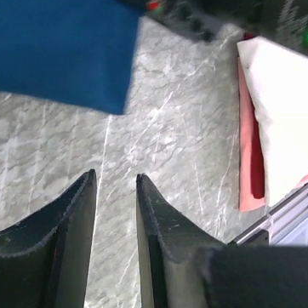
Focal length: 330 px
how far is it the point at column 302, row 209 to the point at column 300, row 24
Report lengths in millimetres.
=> 595 millimetres
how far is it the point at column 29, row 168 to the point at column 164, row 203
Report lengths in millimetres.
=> 230 millimetres
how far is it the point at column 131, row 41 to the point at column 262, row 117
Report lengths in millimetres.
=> 215 millimetres
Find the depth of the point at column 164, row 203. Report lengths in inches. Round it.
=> 4 inches
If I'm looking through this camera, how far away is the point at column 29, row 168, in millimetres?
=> 303 millimetres
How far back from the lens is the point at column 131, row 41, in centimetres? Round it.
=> 33 centimetres
